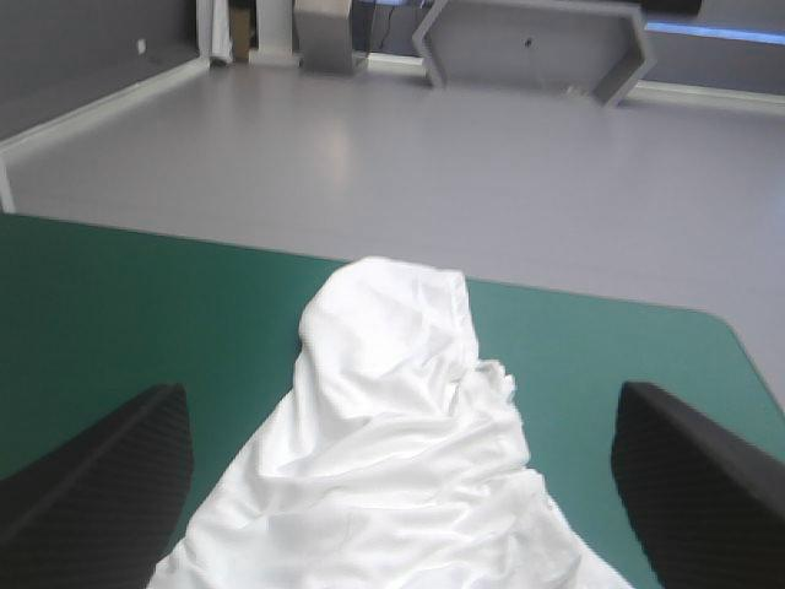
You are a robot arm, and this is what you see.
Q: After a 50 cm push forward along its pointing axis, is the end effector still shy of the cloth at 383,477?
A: Nope.
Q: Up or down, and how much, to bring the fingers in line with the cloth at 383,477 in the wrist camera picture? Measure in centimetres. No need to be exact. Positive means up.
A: -22
